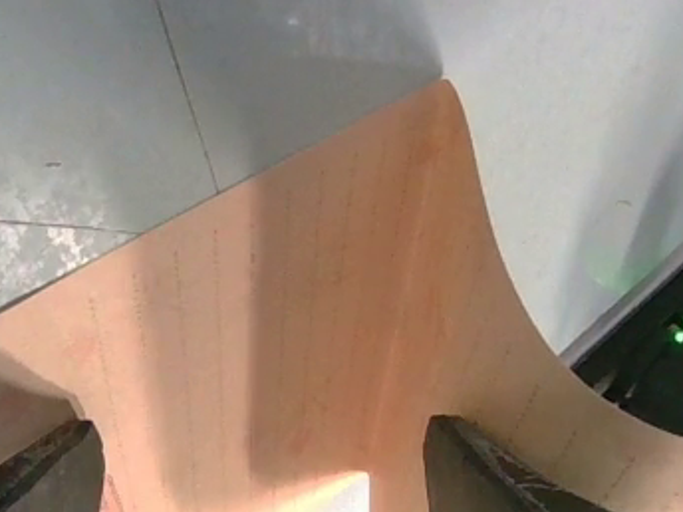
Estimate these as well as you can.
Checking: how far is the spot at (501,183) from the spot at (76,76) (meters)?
0.127 meters

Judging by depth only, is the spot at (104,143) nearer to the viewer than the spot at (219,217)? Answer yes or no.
yes

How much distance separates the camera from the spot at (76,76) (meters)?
0.103 meters

